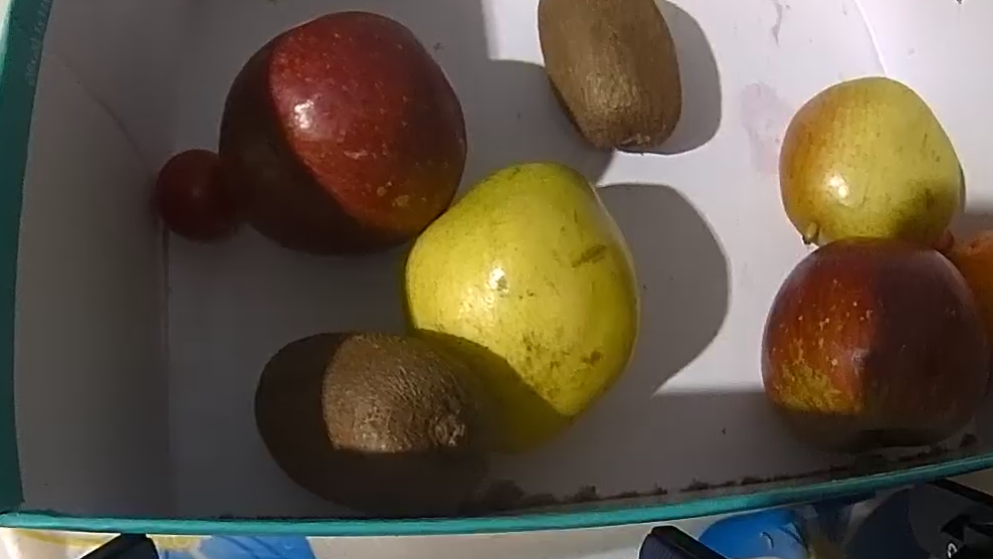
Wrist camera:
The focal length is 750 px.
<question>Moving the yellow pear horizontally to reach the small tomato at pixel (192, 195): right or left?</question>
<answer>left</answer>
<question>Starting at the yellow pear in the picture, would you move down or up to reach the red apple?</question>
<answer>up</answer>
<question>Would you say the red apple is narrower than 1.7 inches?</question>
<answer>no</answer>
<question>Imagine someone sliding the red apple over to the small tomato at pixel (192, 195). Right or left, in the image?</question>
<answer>left</answer>
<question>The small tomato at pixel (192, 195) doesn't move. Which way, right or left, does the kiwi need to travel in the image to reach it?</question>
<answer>left</answer>
